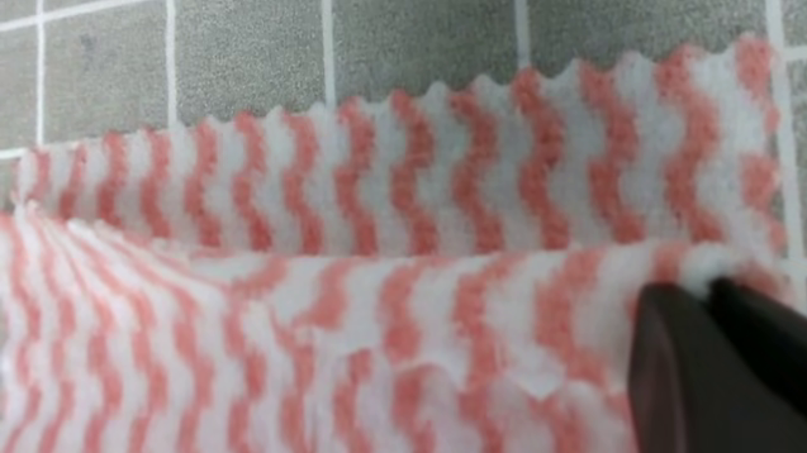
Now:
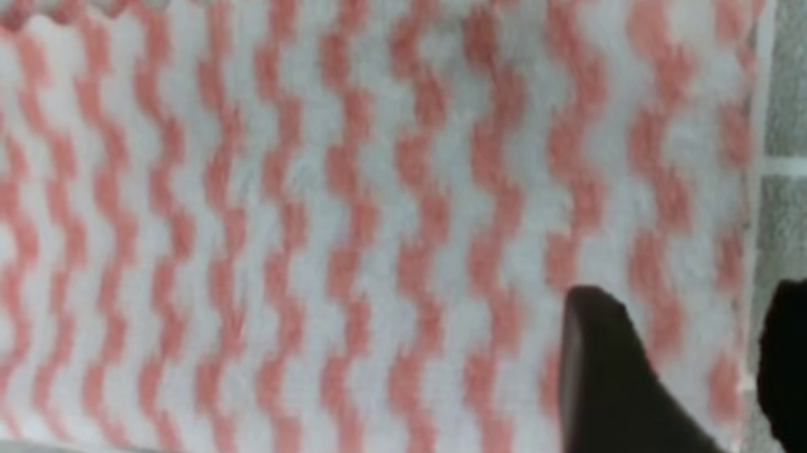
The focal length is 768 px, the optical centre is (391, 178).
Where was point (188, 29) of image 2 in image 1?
[259, 185]
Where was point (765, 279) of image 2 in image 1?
out of view
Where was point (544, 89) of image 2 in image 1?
[584, 211]
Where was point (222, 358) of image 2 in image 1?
out of view
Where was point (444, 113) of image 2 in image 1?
[492, 241]
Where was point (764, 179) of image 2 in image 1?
out of view
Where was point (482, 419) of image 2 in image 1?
out of view
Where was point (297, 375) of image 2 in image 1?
out of view
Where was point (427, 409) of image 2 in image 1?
out of view
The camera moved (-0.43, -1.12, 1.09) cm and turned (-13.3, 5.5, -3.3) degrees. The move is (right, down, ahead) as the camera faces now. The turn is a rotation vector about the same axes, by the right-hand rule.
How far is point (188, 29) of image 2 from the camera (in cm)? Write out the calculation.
Same point in image 1: (259, 185)
Lens distortion: small
Corrected for the turn = (259, 185) rotated by (13.3, -5.5, 3.3) degrees = (182, -8)
Disparity in y = -8 - 29 = -37 px
Pixels from centre = -8 - 178 = -186 px
Depth = (focal length · move down - pixels from centre · move ahead) / disparity = (768 · (-1.12) - (-186) · 1.09) / (-37) = (-860.16 - (-202.74)) / (-37) = -657.42 / (-37) = 17.8 cm
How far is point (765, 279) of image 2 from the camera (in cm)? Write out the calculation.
Same point in image 1: out of view, so can't triangulate
Depth ≈ 13.9 cm
